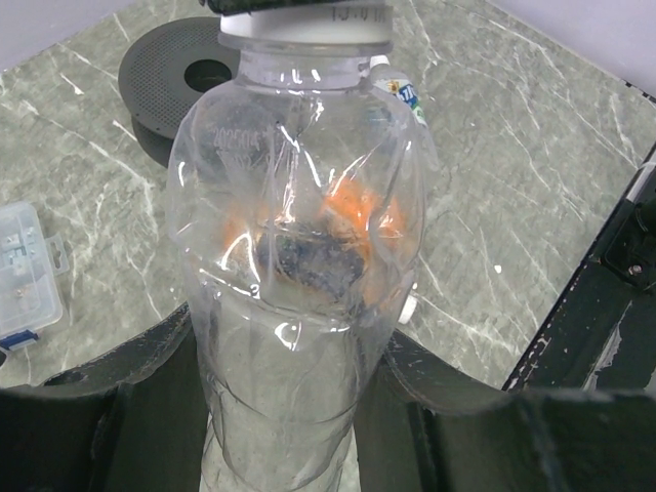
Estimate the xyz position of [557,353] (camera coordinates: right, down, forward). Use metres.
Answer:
(0.248, 0.116, 0.489)

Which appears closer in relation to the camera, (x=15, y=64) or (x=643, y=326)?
(x=643, y=326)

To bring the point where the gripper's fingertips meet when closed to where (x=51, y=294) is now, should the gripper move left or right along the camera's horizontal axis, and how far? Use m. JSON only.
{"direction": "left", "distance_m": 0.242}

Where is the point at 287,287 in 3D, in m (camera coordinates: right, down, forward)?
(-0.008, 0.008, 0.090)

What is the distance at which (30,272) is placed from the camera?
40.1 cm

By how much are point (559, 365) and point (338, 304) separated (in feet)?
1.557

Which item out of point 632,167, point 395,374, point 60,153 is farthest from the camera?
point 632,167

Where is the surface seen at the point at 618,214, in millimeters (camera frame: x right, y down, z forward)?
(372, -40, 583)

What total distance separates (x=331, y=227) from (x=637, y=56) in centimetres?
86.7

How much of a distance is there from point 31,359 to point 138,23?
1.576 ft

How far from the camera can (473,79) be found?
66.8cm

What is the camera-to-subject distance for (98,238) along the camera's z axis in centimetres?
46.7

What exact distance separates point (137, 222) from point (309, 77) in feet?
1.465

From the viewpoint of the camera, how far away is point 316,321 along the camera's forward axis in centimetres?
9.2

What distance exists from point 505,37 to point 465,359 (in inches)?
21.24

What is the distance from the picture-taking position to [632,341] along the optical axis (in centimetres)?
50.5

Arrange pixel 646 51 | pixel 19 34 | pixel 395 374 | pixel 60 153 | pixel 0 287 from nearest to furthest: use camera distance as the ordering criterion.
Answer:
1. pixel 395 374
2. pixel 0 287
3. pixel 60 153
4. pixel 19 34
5. pixel 646 51

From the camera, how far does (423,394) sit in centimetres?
7.1

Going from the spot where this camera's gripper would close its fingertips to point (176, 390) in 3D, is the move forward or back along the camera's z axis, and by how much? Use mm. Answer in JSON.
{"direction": "back", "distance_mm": 57}

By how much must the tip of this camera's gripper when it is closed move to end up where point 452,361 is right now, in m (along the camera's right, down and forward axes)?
(0.144, 0.102, 0.320)

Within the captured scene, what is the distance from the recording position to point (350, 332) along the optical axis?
0.096 m

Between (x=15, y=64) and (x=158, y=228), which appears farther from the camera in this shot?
(x=15, y=64)

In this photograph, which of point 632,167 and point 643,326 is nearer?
point 643,326

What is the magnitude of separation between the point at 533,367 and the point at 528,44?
52.7 centimetres

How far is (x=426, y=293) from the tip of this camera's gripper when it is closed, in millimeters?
372

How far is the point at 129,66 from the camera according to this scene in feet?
1.622

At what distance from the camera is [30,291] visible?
1.285 ft
